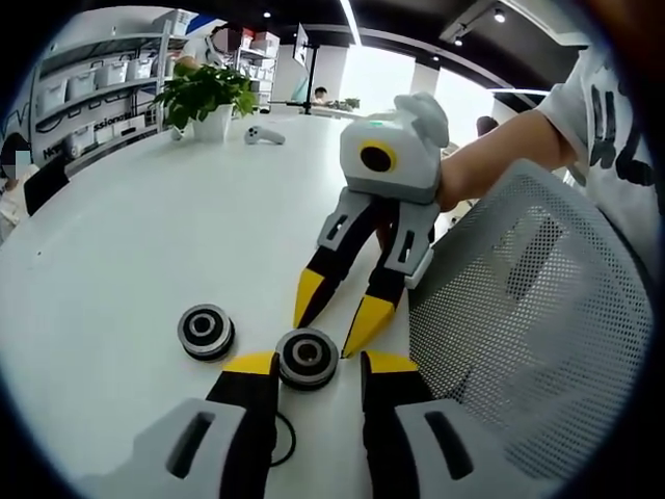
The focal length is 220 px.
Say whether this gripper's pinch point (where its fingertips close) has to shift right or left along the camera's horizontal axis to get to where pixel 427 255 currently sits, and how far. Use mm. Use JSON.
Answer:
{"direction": "right", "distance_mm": 67}

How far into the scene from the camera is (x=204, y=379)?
117 mm

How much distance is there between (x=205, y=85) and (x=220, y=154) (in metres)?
0.27

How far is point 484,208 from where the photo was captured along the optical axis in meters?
0.18

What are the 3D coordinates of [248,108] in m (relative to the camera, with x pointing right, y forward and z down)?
(-0.247, 0.537, -0.444)

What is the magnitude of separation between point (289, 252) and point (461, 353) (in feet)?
0.66

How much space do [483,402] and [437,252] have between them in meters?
0.16

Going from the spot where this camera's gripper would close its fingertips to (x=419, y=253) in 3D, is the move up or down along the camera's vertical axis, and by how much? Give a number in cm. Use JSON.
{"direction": "up", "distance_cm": 5.9}

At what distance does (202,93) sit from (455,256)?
76.4cm

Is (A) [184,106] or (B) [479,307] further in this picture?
(A) [184,106]

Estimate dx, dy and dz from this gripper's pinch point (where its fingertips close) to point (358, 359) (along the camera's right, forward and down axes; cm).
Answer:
(1.9, 3.9, 2.3)

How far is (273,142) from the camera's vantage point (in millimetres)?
613

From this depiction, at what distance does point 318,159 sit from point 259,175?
185mm

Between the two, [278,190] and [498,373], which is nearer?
[498,373]

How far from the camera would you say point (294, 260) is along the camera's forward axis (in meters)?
0.23

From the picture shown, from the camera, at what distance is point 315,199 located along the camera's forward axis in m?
0.34

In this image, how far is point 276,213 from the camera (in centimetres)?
29.1

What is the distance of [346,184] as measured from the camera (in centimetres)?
40.7

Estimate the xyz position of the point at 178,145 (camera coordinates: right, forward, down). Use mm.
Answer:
(-523, 561, -374)

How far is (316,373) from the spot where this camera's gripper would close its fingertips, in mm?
23

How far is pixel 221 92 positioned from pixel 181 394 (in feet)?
2.42

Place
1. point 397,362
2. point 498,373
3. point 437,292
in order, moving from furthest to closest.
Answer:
point 437,292 > point 498,373 > point 397,362

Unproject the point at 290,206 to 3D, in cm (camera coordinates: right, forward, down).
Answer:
(-5.7, 31.2, -6.8)

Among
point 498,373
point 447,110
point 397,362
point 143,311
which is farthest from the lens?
point 447,110

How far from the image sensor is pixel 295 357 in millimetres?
129

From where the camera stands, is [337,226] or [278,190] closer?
[337,226]

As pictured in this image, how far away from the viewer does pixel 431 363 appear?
16.9 centimetres
